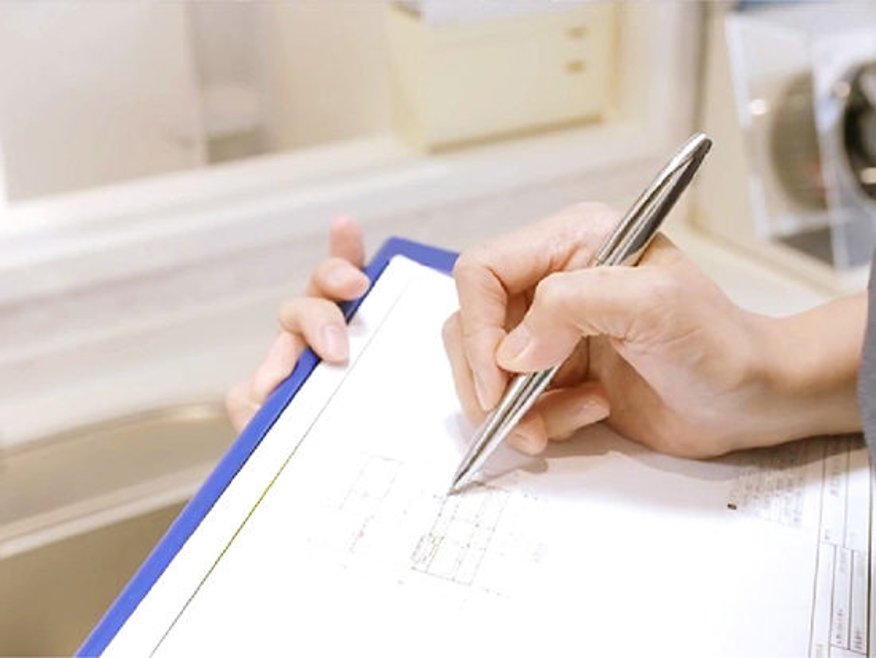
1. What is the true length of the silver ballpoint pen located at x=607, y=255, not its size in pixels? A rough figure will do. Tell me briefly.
Estimated 5 inches.
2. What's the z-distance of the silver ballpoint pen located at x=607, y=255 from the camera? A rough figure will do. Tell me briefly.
It's roughly 19 inches from the lens.
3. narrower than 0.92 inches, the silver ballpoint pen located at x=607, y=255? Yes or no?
Yes.
